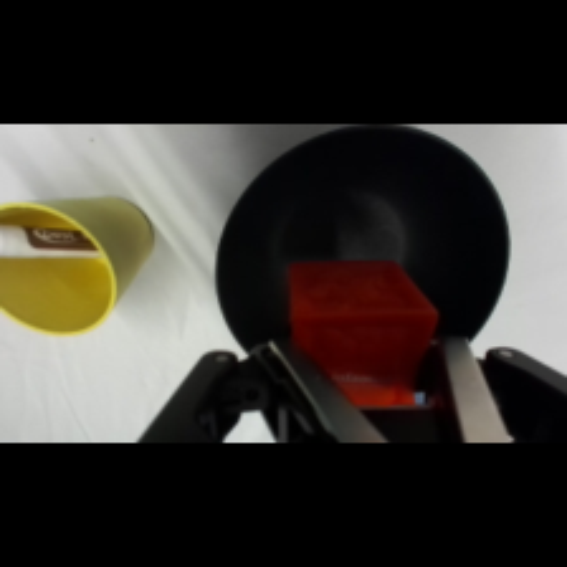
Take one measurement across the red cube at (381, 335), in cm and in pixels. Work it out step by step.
Actual size ≈ 5.1 cm
Endpoints: (292, 335), (431, 335)
Size in the image = 431 - 292 = 139 px
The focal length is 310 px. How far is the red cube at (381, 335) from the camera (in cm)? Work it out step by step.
Distance from the camera = focal length × actual size / size in the image = 310 × 5.1 / 139 = 11.4 cm
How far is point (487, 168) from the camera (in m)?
0.218
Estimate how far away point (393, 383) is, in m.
0.121
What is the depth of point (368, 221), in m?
0.234
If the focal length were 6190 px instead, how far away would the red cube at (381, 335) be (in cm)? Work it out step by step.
Distance from the camera = focal length × actual size / size in the image = 6190 × 5.1 / 139 = 227.1 cm
